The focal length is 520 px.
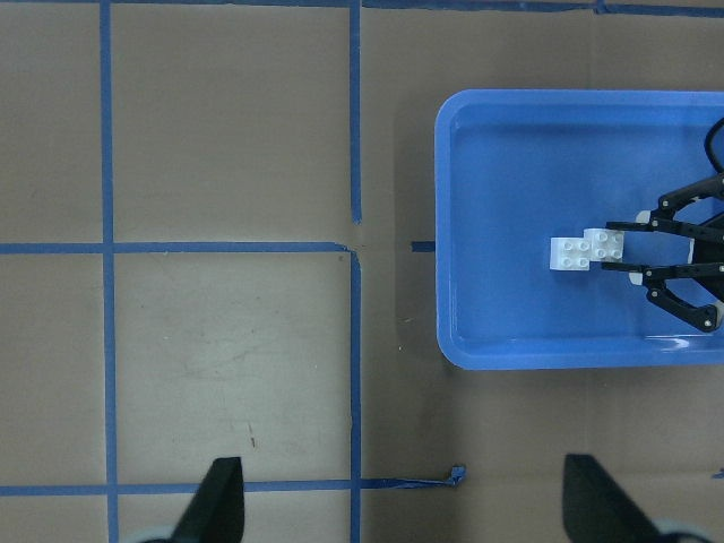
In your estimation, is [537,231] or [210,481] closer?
[210,481]

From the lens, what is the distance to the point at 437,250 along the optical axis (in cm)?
49.5

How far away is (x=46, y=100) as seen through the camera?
504 millimetres

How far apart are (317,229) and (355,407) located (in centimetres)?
18.4

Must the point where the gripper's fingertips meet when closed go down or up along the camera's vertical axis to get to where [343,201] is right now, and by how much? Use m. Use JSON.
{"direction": "up", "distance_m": 0.129}

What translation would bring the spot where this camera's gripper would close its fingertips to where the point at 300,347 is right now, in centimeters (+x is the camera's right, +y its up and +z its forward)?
(-7.7, -1.7, 36.3)

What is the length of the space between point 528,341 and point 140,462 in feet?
1.332

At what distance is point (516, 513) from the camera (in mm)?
540

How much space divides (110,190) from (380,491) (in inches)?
15.80

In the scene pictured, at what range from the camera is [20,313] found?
50.9 centimetres

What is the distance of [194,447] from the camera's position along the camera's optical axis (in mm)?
522

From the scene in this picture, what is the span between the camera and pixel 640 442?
54.4 cm

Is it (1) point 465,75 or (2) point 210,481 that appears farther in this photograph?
(1) point 465,75

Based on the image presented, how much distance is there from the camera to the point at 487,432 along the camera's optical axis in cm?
53.5

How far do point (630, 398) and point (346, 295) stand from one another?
1.025 feet

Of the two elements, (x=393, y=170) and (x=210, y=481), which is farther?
(x=393, y=170)

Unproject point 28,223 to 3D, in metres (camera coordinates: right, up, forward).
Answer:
(-0.325, 0.049, 0.507)

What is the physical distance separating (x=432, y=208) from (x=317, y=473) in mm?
290

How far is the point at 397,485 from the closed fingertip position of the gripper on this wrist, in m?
0.405

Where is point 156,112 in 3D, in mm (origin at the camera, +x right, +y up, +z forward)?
(-202, 157, 510)

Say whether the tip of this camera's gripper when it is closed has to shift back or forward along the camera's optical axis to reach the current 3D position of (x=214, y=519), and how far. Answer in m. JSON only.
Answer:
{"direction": "back", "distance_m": 0.043}

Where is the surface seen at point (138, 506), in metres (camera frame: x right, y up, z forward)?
(-0.225, -0.231, 0.521)

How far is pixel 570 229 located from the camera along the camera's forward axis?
53.2 centimetres

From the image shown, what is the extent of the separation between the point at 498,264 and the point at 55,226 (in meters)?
0.436

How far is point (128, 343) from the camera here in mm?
515
